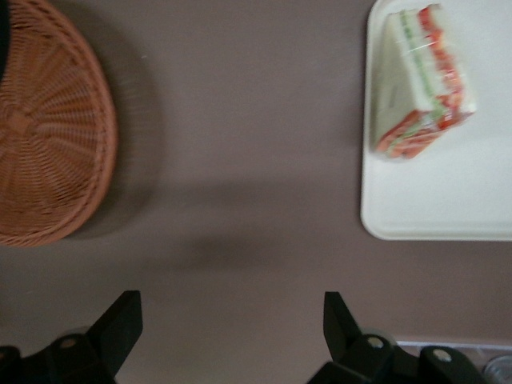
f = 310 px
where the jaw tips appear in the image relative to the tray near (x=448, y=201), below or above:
Below
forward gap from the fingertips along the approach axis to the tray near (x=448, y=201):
18.5 cm
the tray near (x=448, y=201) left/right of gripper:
Right
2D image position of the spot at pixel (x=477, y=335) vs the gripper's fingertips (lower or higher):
Lower
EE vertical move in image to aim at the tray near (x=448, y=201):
Up
